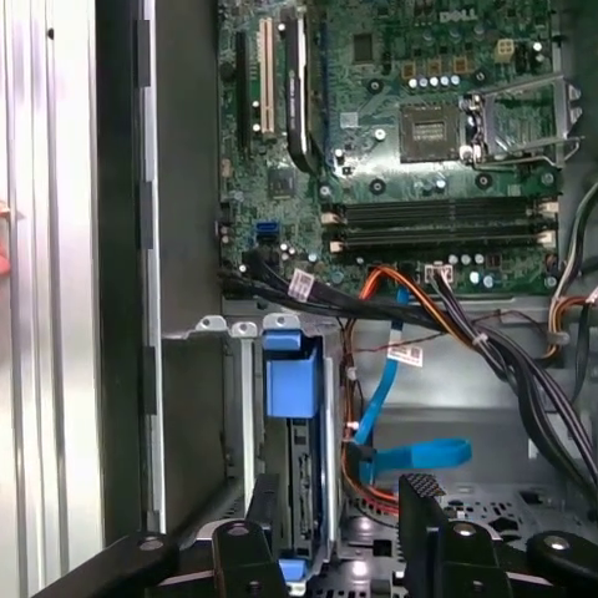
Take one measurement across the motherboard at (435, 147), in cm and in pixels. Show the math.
True size ~ 24.5 cm
Endpoints: (222, 146), (561, 149)
Size in the image = sqrt((561 - 222)**2 + (149 - 146)**2) = 339 px
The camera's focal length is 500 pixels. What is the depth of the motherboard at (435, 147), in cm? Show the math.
Depth = focal length * true size / size in the image = 500 * 24.5 / 339 = 36.1 cm
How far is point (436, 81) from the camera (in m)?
0.351
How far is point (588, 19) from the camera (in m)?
0.306
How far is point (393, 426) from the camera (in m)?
0.379
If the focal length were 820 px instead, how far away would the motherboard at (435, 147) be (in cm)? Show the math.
Depth = focal length * true size / size in the image = 820 * 24.5 / 339 = 59.3 cm
